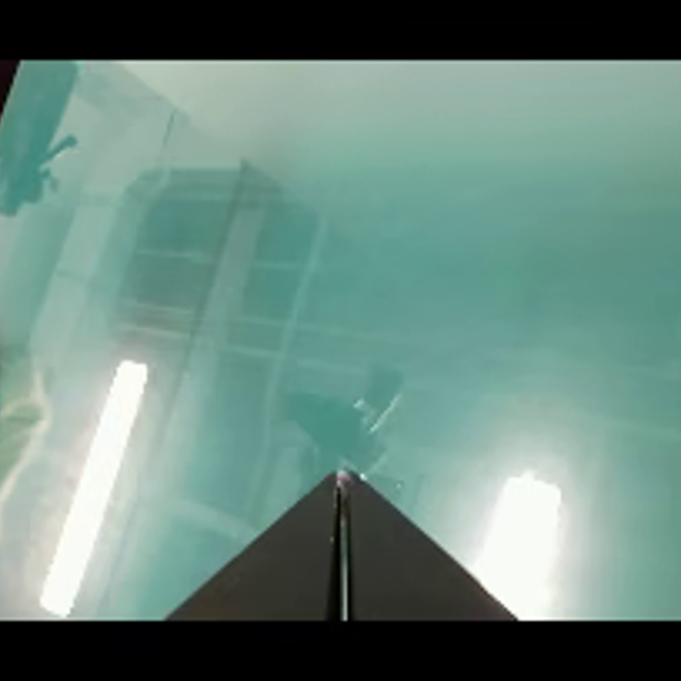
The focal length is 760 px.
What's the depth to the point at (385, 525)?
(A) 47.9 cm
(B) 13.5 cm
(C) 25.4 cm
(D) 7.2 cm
B
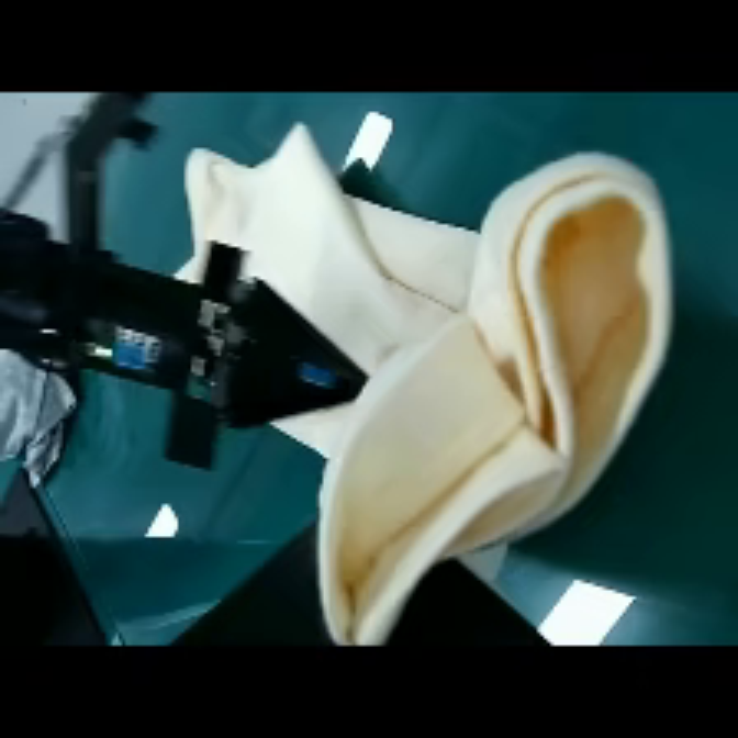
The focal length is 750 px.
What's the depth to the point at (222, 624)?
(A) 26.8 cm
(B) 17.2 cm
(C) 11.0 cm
C
